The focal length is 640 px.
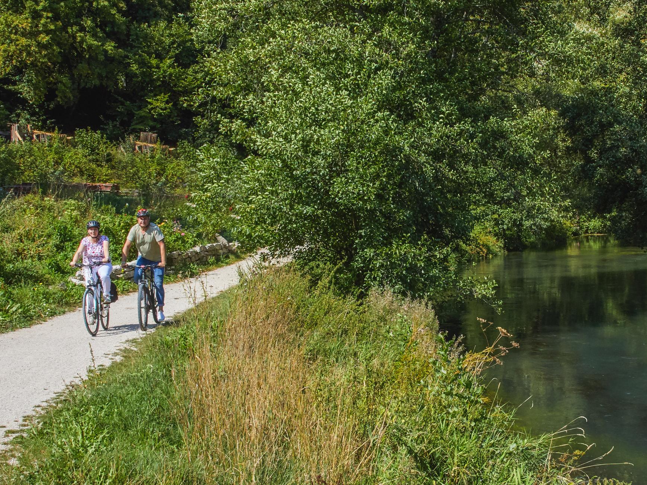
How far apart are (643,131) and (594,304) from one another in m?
5.82

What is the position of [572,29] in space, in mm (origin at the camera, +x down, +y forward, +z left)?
(-5374, 15896, -6278)

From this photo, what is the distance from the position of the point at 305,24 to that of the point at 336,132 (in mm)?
4156

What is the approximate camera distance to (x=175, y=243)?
16.8 metres

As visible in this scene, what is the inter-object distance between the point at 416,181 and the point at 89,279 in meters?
6.47

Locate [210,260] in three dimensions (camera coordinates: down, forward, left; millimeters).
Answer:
(507, 17960, 3170)

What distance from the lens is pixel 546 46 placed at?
15129 millimetres

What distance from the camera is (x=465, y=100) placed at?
1654cm

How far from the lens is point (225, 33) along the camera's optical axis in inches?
677

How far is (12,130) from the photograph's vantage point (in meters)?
23.5

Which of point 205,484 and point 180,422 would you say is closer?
point 205,484

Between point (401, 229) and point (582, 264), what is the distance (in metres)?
20.5

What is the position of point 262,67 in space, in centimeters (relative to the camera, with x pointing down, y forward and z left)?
(-430, 1566, 150)

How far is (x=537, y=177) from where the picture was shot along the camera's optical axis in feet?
52.3

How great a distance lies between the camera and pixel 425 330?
9021 mm

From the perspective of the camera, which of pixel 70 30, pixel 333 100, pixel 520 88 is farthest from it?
pixel 70 30

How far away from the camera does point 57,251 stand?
1394 cm

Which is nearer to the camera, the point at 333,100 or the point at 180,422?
the point at 180,422

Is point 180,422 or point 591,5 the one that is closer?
point 180,422

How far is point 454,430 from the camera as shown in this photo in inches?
251

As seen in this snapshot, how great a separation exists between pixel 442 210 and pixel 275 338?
7807 mm

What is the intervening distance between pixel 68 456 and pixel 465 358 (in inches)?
176

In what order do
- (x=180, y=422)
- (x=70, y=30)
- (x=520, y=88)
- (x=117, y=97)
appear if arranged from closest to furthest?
(x=180, y=422)
(x=520, y=88)
(x=70, y=30)
(x=117, y=97)
